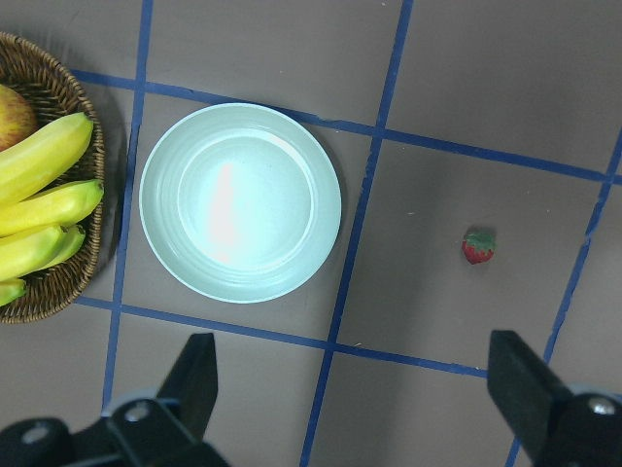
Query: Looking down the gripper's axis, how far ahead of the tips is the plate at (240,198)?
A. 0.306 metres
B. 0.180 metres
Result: A
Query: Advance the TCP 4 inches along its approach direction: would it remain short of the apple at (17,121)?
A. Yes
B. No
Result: A
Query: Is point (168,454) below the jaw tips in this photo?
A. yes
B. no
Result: A
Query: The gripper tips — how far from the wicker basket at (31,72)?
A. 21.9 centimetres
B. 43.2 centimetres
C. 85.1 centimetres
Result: B
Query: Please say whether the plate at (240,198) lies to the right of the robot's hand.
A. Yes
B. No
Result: B
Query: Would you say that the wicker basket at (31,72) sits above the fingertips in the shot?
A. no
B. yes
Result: B
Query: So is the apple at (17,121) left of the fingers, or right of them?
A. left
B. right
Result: A
